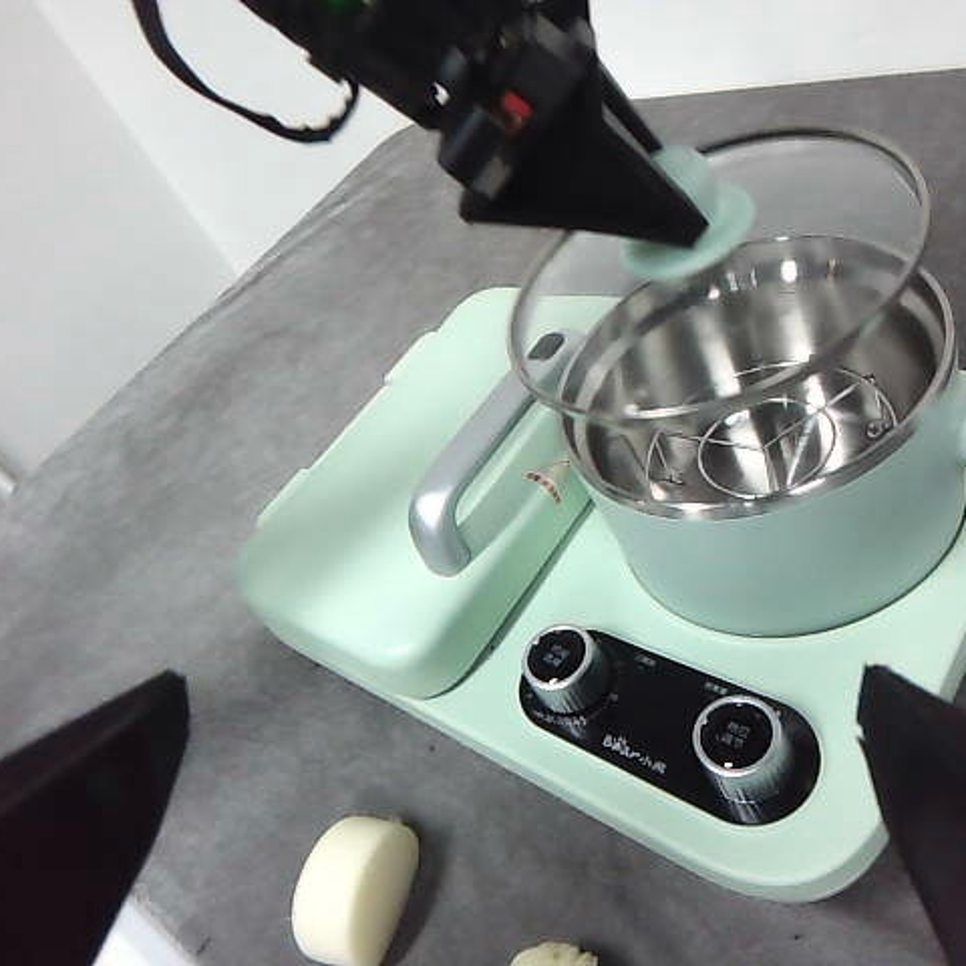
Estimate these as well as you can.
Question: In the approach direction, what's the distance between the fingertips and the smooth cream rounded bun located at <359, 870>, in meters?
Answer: 0.203 meters

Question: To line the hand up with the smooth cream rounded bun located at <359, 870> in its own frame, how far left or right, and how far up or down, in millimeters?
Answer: 71 millimeters to the left; 229 millimeters down

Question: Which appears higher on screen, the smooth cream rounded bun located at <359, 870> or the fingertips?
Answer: the fingertips

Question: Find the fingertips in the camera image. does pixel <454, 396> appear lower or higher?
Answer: higher

